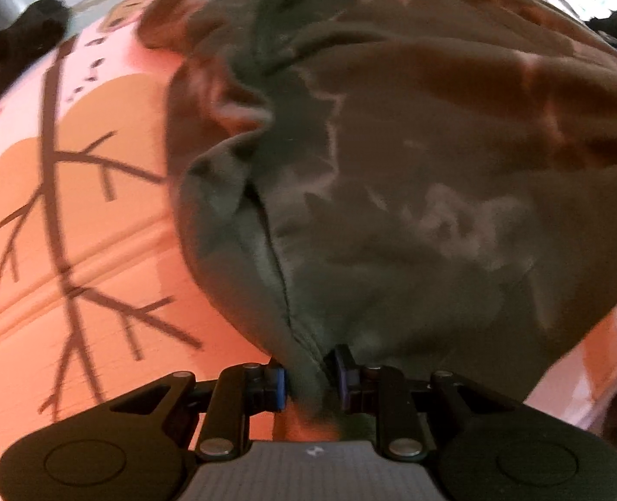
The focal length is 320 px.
please estimate depth for the green garment at (397, 192)
Around 6.5 inches

Please tell me whether point (99, 165) or point (54, 348) is farther from the camera.
Point (99, 165)

what is distance between point (451, 158) and the green garment at (397, 192)
Around 1.7 inches

Compute the depth difference, point (250, 174) minus point (327, 402).
Around 1.6 inches

